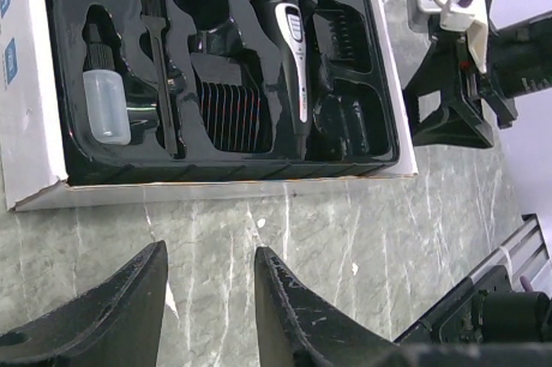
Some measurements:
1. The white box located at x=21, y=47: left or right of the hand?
Left
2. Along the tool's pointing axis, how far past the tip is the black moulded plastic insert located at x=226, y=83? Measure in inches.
5.1 in
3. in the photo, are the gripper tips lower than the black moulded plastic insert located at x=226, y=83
Yes
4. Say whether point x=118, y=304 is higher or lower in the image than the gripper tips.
Lower
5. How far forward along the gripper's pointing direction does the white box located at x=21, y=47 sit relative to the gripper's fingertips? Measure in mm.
81 mm
